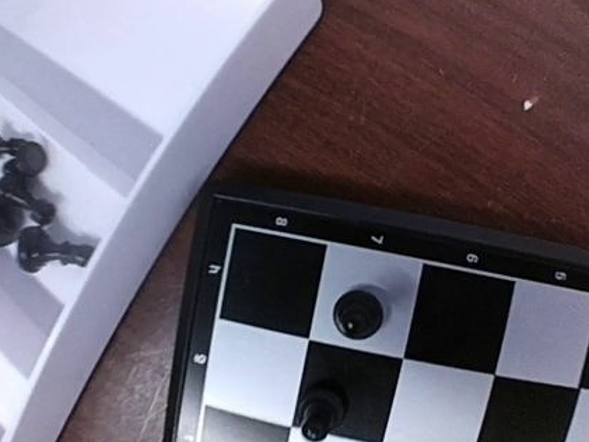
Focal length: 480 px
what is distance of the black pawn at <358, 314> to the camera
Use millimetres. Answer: 146 millimetres
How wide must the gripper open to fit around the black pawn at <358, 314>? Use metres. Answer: 0.016 metres
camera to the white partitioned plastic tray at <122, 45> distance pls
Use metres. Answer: 0.181 metres
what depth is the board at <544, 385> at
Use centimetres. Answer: 14.2 centimetres
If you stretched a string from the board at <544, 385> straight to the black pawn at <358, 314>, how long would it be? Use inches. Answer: 2.7 inches
